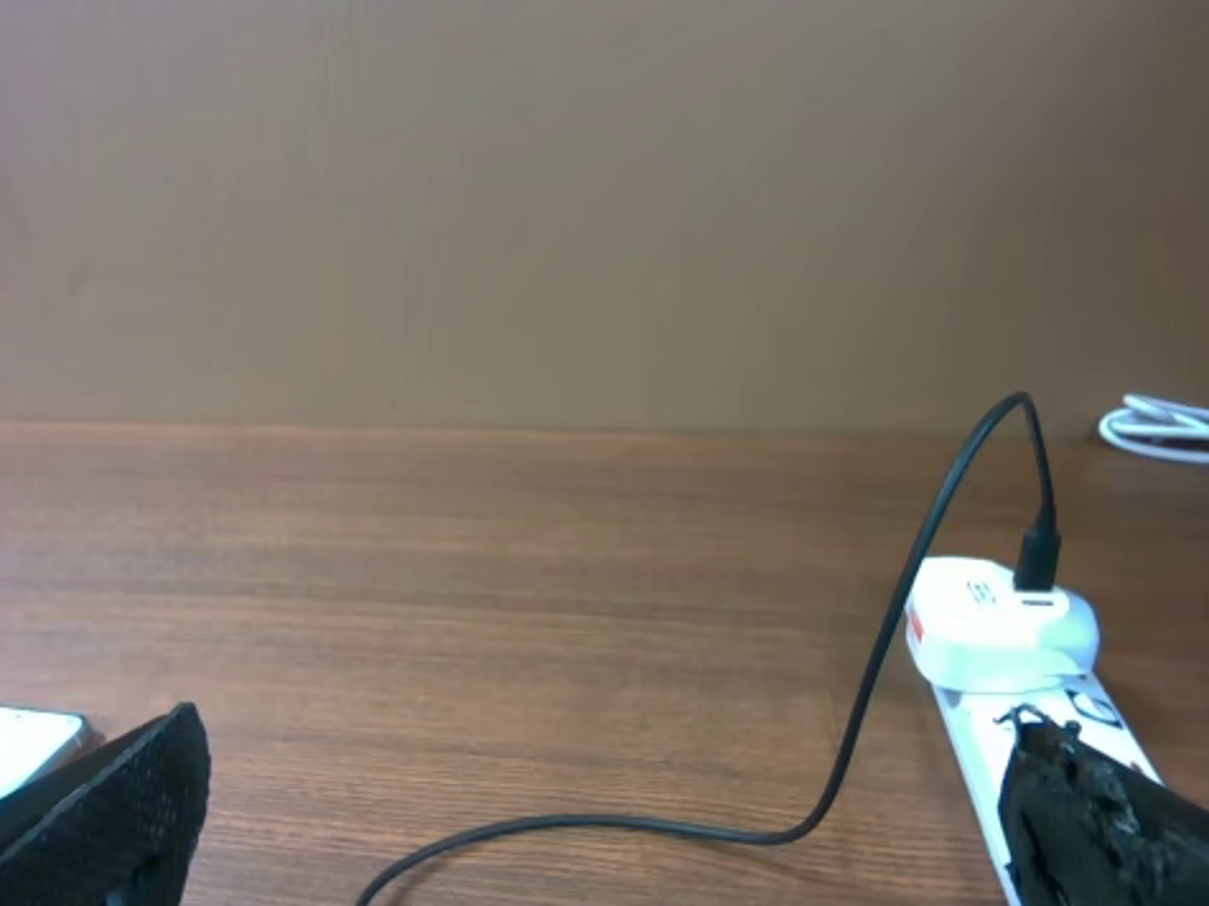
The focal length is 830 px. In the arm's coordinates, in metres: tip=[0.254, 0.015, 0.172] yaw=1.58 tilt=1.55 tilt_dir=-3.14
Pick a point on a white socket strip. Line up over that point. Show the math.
White socket strip: pixel (978, 731)
Where the gripper would land: below the picture
Gap right in the picture ≈ 0.142 m
Gap up in the picture ≈ 0.173 m
Picture right, in the arm's axes = (cos(yaw), sin(yaw)) = (cos(1.58), sin(1.58)) = (-0.009, 1.000)
Picture up, in the arm's axes = (-sin(yaw), cos(yaw)) = (-1.000, -0.009)
Move = gap right × picture right + gap up × picture up = 0.142 × (-0.009, 1.000) + 0.173 × (-1.000, -0.009) = (-0.174, 0.140) m
Goal = tip + move = (0.254, 0.015) + (-0.174, 0.140) = (0.080, 0.155) m
Length of the move = √((-0.174)² + 0.140²) = 0.223 m
Lined up before the move (within 0.02 m)? 0.223 ≥ 0.02, so no
